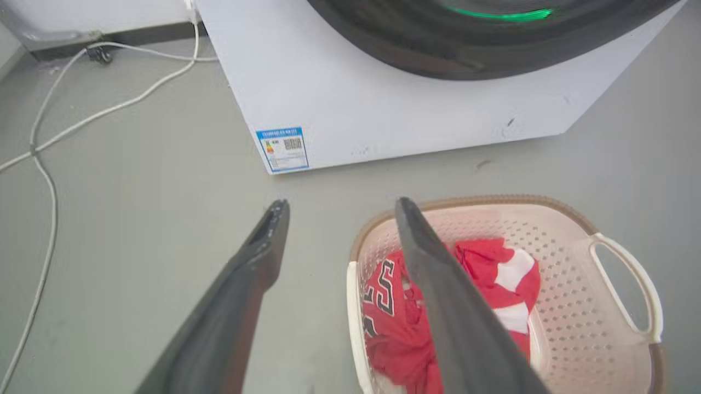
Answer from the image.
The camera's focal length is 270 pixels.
The depth of the point at x=100, y=168 is 0.583 m.
The point at x=383, y=30 has a depth from the camera of 0.270 m.
The scene depth at the point at x=521, y=202 is 0.339 m.
